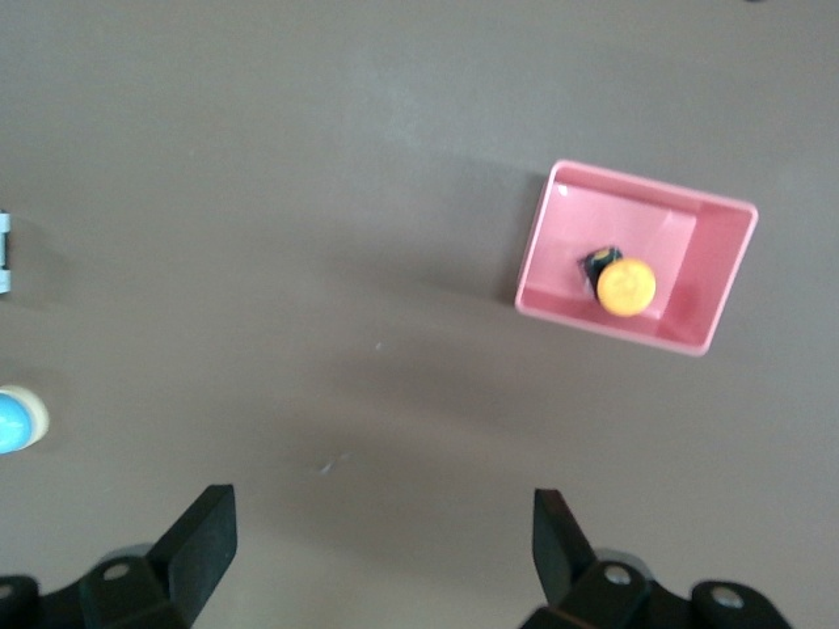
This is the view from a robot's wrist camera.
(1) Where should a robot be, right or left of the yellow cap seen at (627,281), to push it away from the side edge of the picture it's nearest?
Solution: right
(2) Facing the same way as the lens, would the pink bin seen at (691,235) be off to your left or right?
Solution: right
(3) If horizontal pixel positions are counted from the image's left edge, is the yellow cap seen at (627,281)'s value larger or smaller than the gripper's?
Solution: larger
